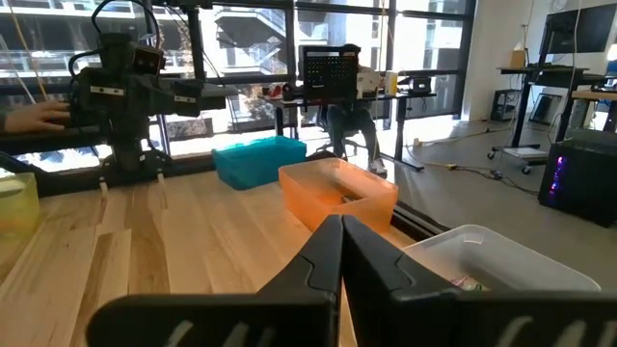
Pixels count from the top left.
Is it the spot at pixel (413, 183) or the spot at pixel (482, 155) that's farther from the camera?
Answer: The spot at pixel (482, 155).
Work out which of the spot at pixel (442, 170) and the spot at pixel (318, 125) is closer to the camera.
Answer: The spot at pixel (442, 170).
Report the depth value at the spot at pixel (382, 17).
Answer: Approximately 14.3 feet.
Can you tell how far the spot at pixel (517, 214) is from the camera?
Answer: Approximately 7.7 feet.
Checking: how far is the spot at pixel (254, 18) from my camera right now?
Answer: Approximately 11.9 feet.
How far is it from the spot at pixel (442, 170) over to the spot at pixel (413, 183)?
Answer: Approximately 1.8 feet.
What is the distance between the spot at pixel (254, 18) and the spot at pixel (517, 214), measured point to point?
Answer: Approximately 10.9 feet.
